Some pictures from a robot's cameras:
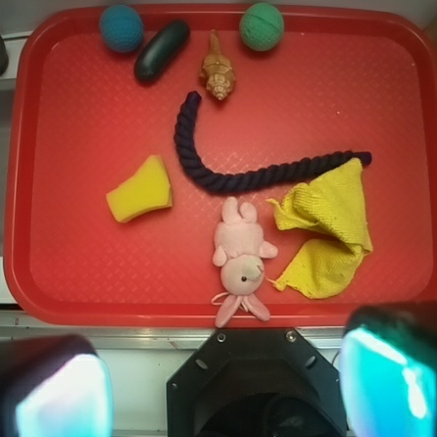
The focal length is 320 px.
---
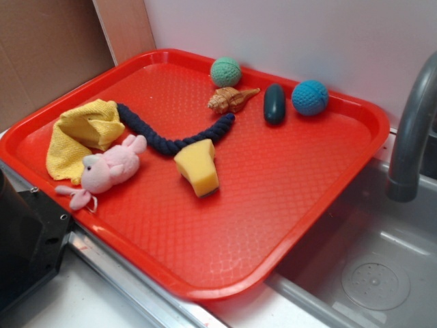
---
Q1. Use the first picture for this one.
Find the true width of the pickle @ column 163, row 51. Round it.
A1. around 1 inch

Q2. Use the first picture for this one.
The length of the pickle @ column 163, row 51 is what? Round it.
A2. around 3 inches

